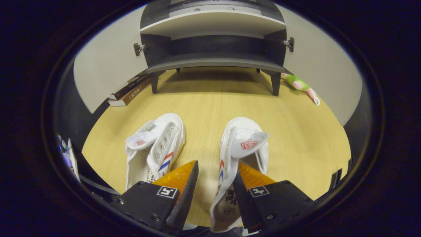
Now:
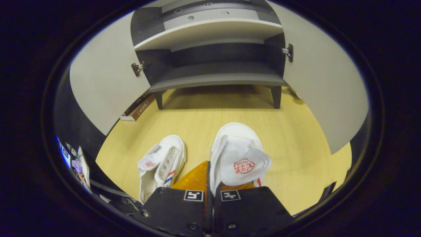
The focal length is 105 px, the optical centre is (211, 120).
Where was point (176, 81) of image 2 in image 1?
[175, 62]
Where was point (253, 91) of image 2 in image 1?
[252, 79]
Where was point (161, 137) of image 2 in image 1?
[156, 117]
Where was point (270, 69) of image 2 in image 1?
[269, 60]
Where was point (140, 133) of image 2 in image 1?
[131, 117]
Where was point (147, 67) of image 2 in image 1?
[147, 50]
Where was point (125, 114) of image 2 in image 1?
[115, 97]
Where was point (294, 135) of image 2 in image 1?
[295, 120]
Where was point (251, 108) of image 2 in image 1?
[251, 94]
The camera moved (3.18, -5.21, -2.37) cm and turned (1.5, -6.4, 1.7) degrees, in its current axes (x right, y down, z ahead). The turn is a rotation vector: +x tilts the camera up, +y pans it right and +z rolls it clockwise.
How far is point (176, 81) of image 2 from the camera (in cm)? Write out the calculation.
In image 1: (175, 62)
Lens distortion: too large to triangulate
Estimated depth ≈ 31.9 cm
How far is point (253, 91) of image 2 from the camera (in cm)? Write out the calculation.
In image 1: (252, 79)
Lens distortion: too large to triangulate
Estimated depth ≈ 41.8 cm
